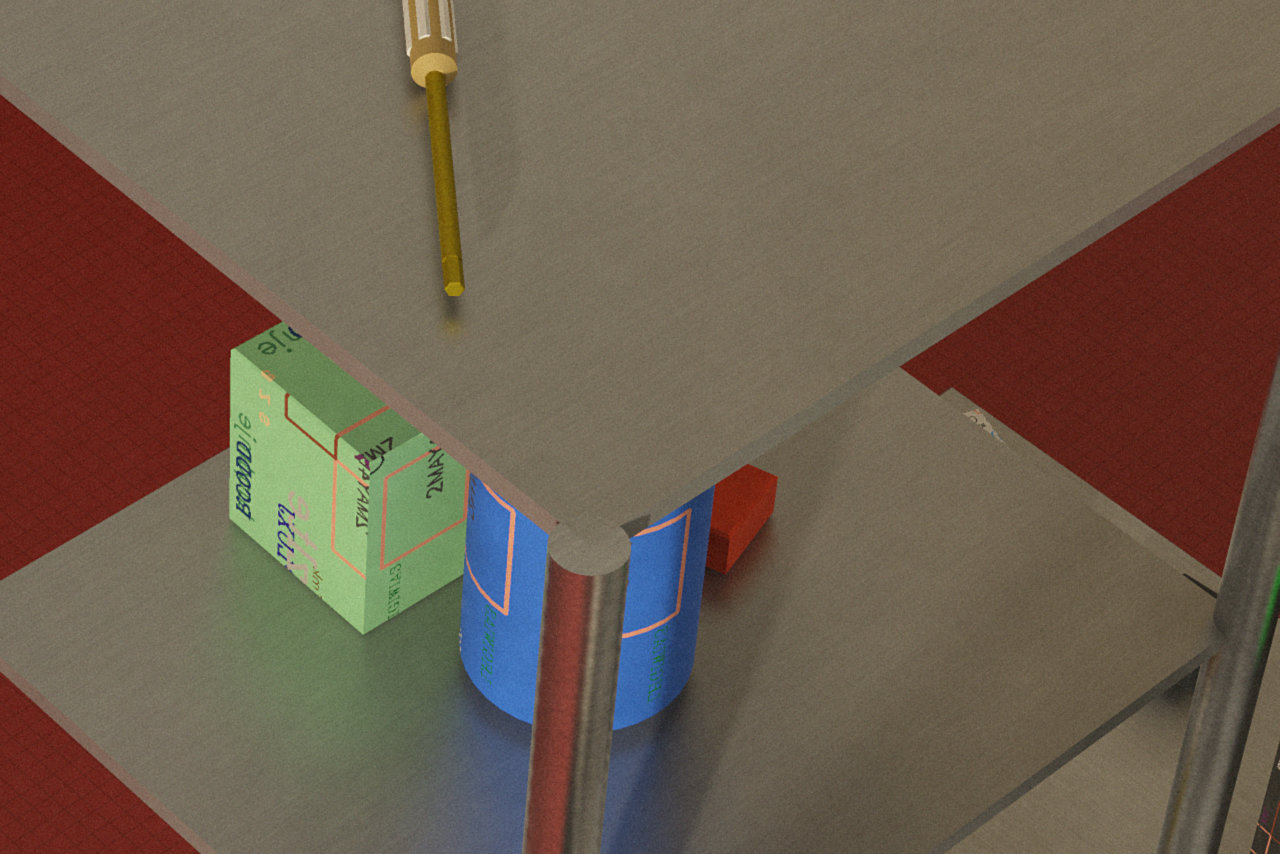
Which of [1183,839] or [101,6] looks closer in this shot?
[101,6]

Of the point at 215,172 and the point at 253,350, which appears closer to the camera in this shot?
the point at 215,172

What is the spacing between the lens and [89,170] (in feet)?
10.320

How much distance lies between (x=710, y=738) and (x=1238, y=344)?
1879 millimetres

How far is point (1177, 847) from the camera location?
4.554 feet

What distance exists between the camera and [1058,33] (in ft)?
3.785

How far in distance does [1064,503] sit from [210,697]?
28.2 centimetres

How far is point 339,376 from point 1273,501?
28.1 cm

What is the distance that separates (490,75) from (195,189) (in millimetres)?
90

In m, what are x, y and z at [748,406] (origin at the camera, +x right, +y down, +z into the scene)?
(0.026, -0.005, 1.040)

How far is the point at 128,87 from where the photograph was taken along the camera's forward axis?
1.109m

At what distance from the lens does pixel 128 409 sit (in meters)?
2.968

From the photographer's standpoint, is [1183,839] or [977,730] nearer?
[977,730]

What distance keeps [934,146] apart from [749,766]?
9.24 inches

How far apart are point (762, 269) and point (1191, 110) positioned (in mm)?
137

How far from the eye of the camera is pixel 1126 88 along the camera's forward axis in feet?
3.736

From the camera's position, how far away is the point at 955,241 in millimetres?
1089

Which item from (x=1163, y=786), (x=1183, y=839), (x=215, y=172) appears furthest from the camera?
(x=1163, y=786)

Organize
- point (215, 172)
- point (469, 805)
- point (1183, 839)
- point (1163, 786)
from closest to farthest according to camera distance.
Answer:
point (215, 172) → point (469, 805) → point (1183, 839) → point (1163, 786)

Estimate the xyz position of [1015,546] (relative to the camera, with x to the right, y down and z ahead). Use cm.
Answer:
(11.8, 3.8, 134.1)

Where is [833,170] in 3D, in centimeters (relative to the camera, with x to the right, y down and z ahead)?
(5.0, -6.6, 110.6)

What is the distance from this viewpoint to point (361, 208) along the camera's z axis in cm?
108.2

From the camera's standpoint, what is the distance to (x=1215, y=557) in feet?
9.649
